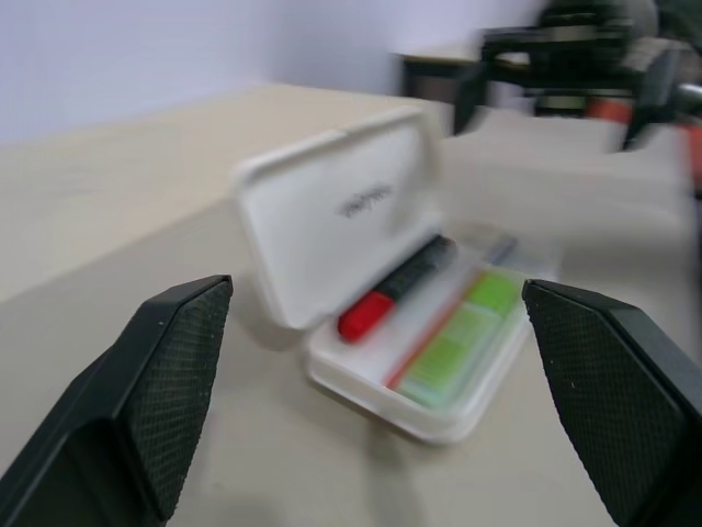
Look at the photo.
<question>How much further away from here is the case @ column 330, row 208 than the spot at column 455, row 446?</question>
<answer>~52 millimetres</answer>
<question>How much further away from here is the spot at column 341, row 180 than the spot at column 406, row 478?</question>
<answer>~68 millimetres</answer>
<question>How much further away from here is the spot at column 593, row 35 than the spot at column 37, row 438?</question>
<answer>~164 millimetres</answer>
<question>what depth is the spot at column 486, row 75 at</question>
<answer>~250 millimetres</answer>
<question>distance camera the spot at column 497, row 349</question>
<answer>~219 millimetres</answer>
<question>Based on this photo, what's the distance between the case @ column 330, row 208 and the spot at column 497, row 349?</question>
<answer>~113 millimetres</answer>
